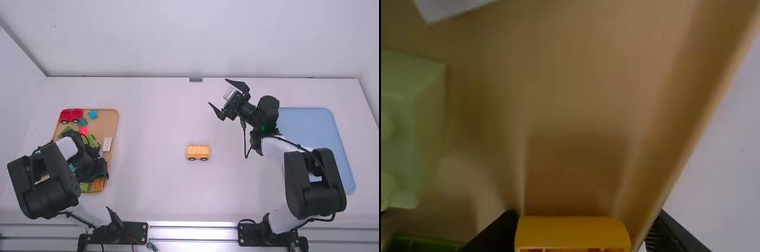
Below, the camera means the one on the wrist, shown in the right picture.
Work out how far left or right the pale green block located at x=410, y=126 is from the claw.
3.2 cm to the left
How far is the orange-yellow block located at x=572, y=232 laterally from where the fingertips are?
0.3 cm to the left
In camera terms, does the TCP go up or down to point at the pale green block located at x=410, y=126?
Up
